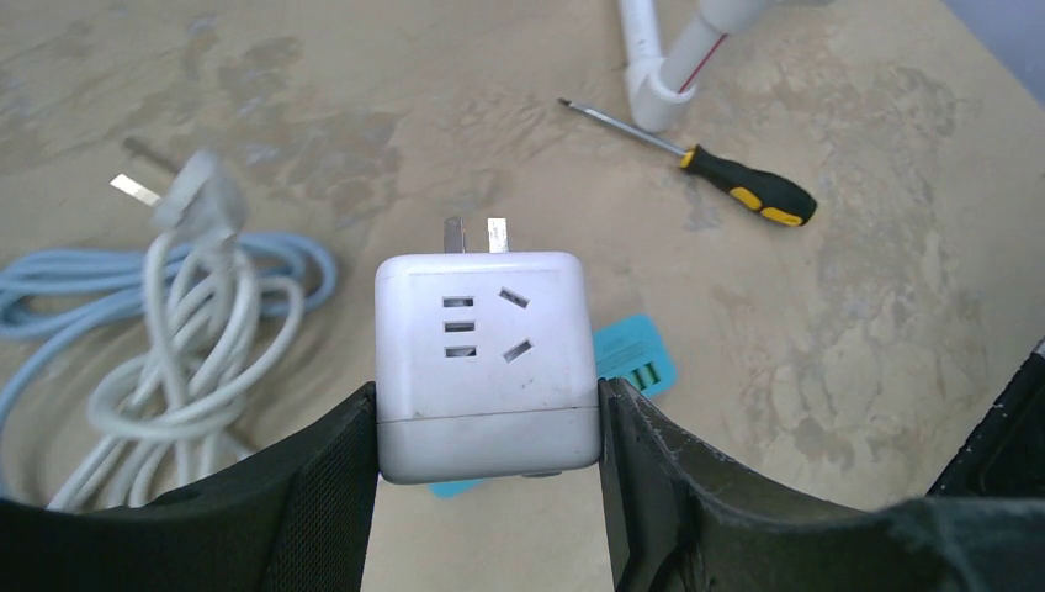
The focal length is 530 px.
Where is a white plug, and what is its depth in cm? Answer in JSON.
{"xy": [488, 400], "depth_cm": 12.6}
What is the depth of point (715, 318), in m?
0.366
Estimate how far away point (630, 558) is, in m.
0.117
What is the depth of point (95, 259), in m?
0.279
